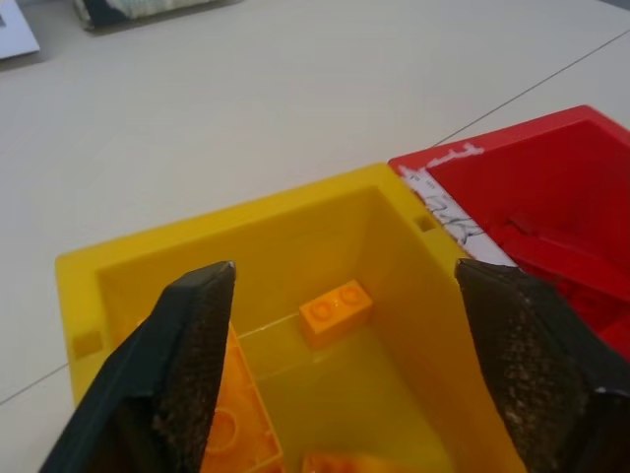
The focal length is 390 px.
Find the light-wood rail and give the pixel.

not found

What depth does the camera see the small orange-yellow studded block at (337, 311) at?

17.5 centimetres

